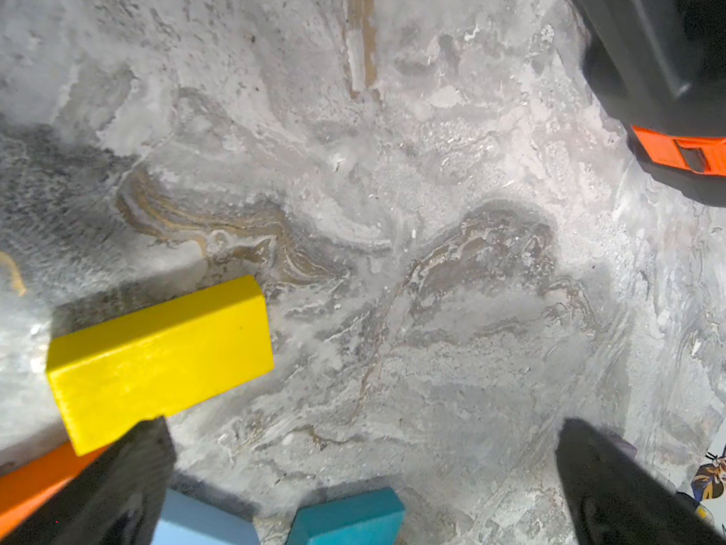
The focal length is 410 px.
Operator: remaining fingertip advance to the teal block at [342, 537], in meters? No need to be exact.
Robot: 0.05 meters.
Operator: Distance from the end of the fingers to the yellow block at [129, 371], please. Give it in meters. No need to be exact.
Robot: 0.07 meters.
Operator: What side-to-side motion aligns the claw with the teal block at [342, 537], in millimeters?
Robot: Left 10 millimeters.
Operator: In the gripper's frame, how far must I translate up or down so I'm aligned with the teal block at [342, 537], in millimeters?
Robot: Down 127 millimeters.
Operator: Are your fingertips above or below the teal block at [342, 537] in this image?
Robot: Above.
